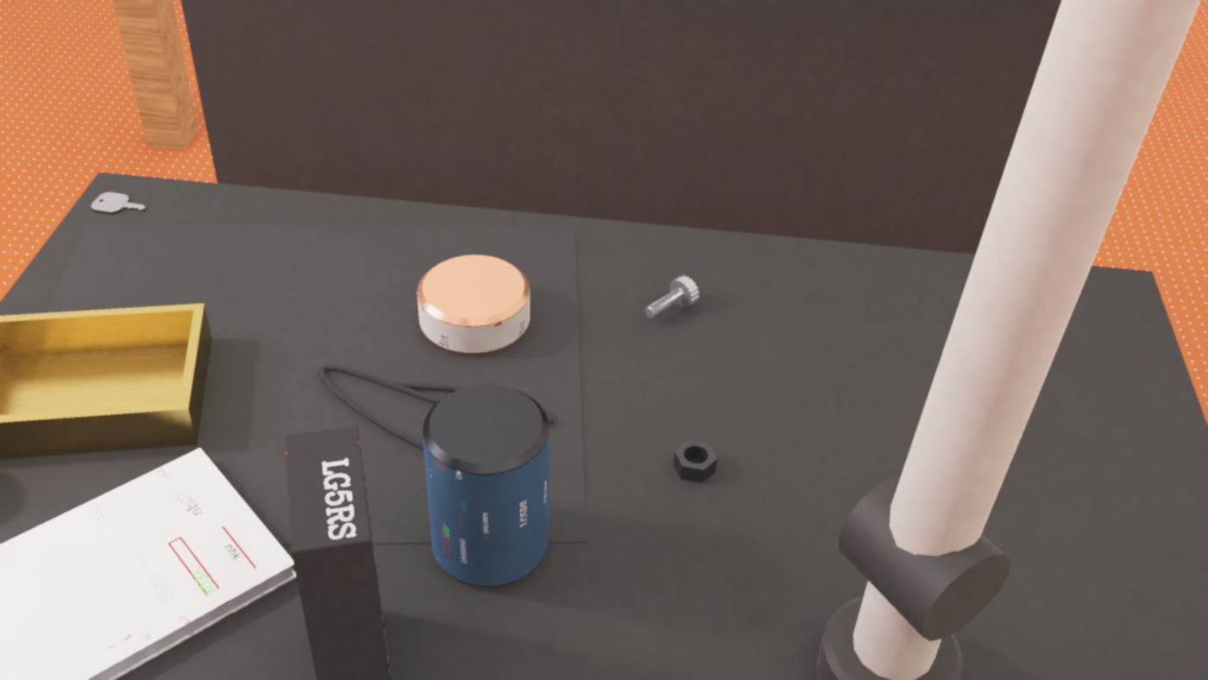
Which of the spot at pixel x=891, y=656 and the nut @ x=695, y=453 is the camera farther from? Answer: nut @ x=695, y=453
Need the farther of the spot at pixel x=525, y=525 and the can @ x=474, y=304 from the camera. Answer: can @ x=474, y=304
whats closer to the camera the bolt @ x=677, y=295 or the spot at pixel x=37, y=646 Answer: spot at pixel x=37, y=646
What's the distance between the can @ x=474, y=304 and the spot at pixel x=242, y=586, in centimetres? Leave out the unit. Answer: 27.7
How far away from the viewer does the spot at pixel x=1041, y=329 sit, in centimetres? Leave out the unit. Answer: 53.7
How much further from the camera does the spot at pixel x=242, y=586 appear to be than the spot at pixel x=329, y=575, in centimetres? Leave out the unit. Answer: 14.6
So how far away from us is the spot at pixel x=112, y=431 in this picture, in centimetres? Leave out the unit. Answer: 84.2
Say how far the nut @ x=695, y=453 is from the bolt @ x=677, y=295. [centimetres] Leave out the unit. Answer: 16.3
